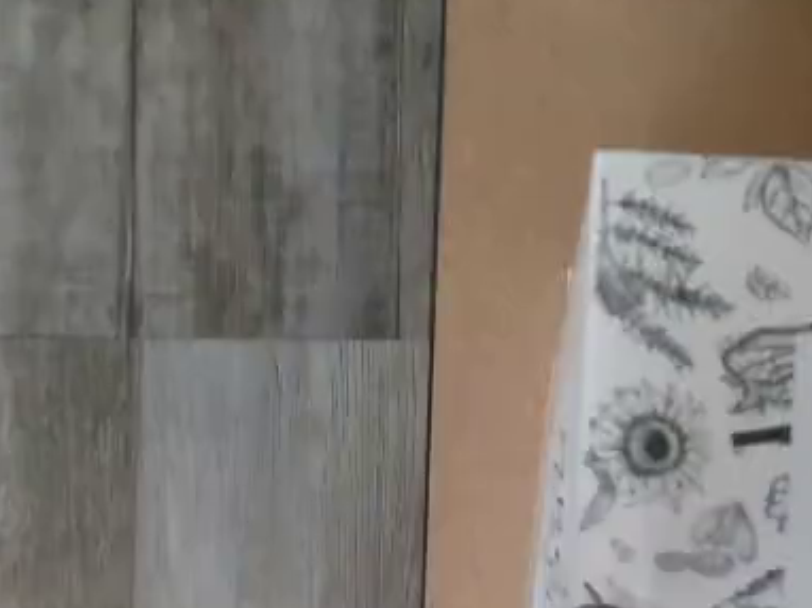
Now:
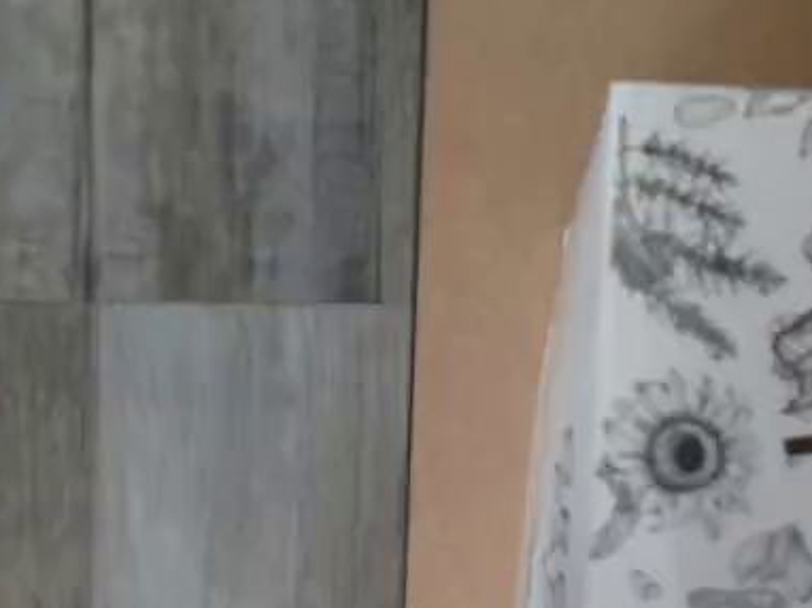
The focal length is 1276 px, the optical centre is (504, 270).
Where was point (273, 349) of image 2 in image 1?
[300, 381]
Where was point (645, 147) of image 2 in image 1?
[622, 202]
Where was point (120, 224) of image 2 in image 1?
[161, 266]
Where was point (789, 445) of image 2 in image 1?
[735, 438]
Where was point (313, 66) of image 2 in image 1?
[338, 122]
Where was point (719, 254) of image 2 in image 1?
[680, 286]
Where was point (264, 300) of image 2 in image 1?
[293, 336]
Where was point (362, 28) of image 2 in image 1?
[383, 86]
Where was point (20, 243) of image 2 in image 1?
[69, 283]
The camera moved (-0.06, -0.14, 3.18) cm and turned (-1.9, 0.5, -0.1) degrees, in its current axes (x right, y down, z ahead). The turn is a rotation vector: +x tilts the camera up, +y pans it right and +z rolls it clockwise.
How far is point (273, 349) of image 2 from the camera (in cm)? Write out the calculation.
In image 1: (300, 381)
Lens distortion: small
Corrected for the turn = (300, 381) rotated by (1.9, -0.5, 0.1) degrees = (289, 338)
Parallax in x = 289 - 273 = 16 px
Pixels from centre = 289 - 504 = -215 px
Depth = (focal length · move right - pixels from centre · move ahead) / parallax = (1276 · (-0.06) - (-215) · 3.18) / 16 = (-76.56 - (-683.7)) / 16 = 607.14 / 16 = 37.9 cm
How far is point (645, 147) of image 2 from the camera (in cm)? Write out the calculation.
In image 1: (622, 202)
Lens distortion: small
Corrected for the turn = (622, 202) rotated by (1.9, -0.5, 0.1) degrees = (611, 160)
Parallax in x = 611 - 645 = -34 px
Pixels from centre = 611 - 504 = 107 px
Depth = (focal length · move right - pixels from centre · move ahead) / parallax = (1276 · (-0.06) - 107 · 3.18) / (-34) = (-76.56 - 340.26) / (-34) = -416.82 / (-34) = 12.3 cm
